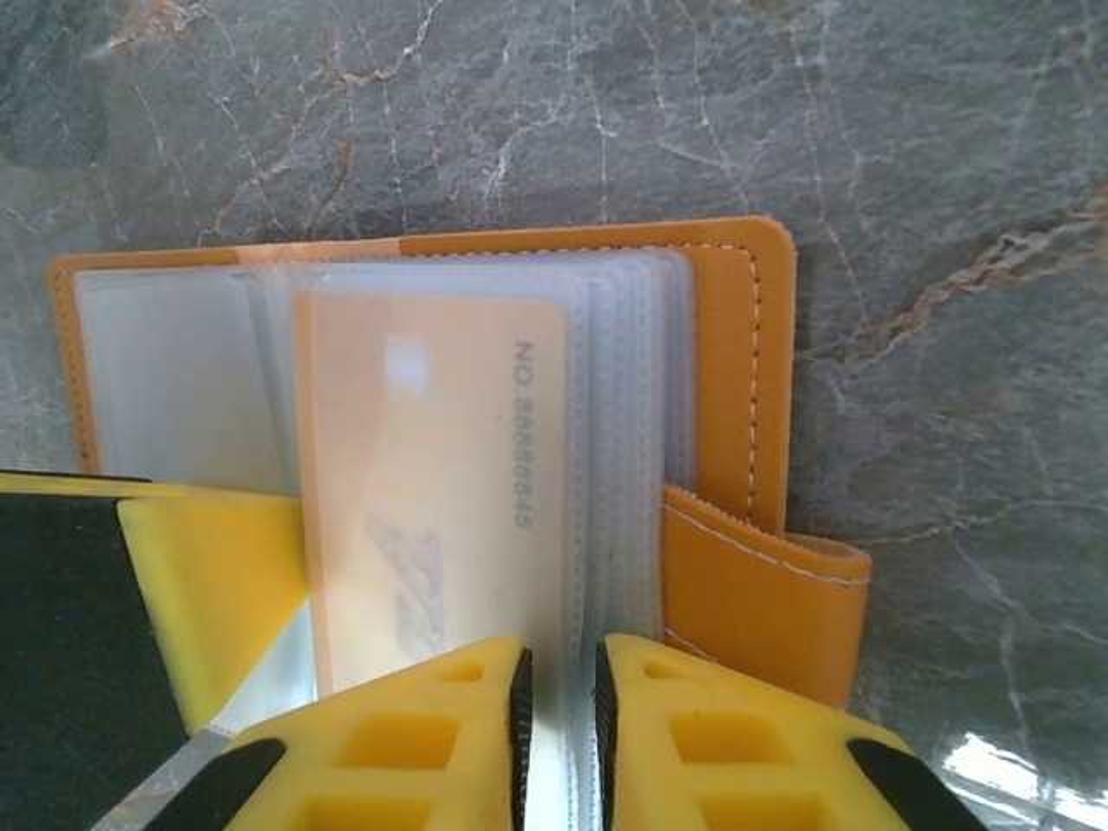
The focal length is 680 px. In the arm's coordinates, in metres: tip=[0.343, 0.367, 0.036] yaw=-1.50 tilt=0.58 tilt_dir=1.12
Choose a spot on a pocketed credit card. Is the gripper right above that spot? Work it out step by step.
Pocketed credit card: at (433, 466)
Spot straight below the gripper: (563, 664)
Error right in the picture ≈ -0.021 m
Error up in the picture ≈ 0.026 m
Picture right, in the arm's axes = (cos(yaw), sin(yaw)) = (cos(-1.50), sin(-1.50)) = (0.071, -0.997)
Picture up, in the arm's axes = (-sin(yaw), cos(yaw)) = (0.997, 0.071)
Move = error right × picture right + error up × picture up = -0.021 × (0.071, -0.997) + 0.026 × (0.997, 0.071) = (0.024, 0.023) m
Target = tip + move = (0.343, 0.367) + (0.024, 0.023) = (0.367, 0.390) m
Distance to move = √(0.024² + 0.023²) = 0.033 m
Lined up (within 0.02 m)? 0.033 ≥ 0.02, so no
